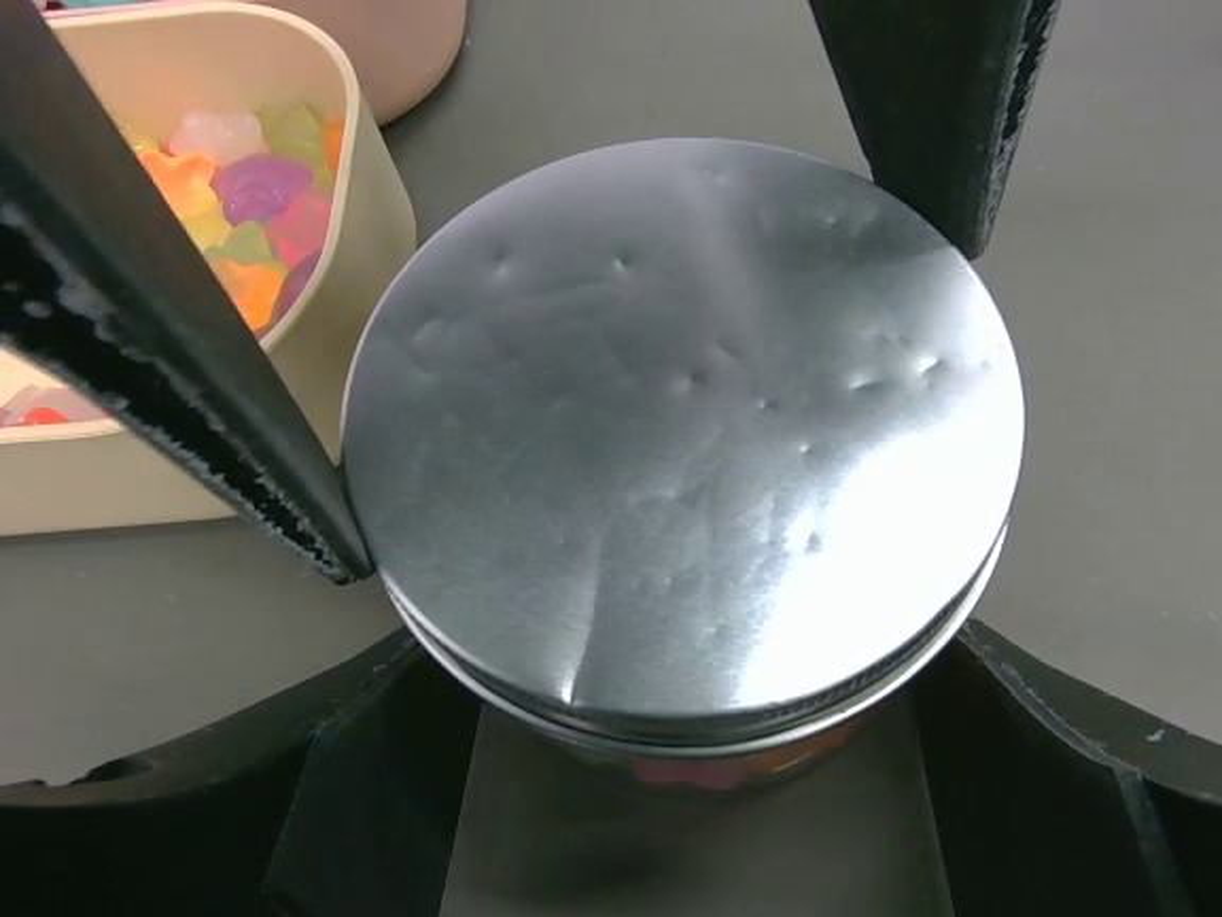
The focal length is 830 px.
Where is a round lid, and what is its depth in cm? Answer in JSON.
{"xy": [686, 402], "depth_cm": 9.4}
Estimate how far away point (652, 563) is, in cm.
8.6
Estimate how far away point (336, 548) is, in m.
0.088
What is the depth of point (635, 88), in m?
0.211
